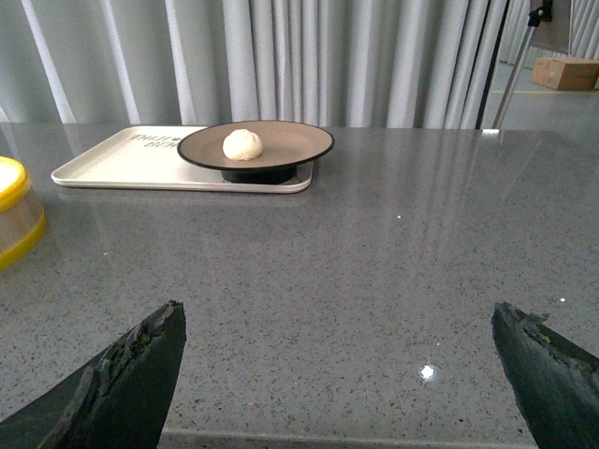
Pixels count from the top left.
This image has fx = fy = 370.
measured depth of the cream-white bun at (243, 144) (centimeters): 53.2
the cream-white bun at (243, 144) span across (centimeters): 5.7
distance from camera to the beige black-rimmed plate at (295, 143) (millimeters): 598
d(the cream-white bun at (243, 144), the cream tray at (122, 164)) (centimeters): 22.0
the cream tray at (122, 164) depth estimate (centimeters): 60.1
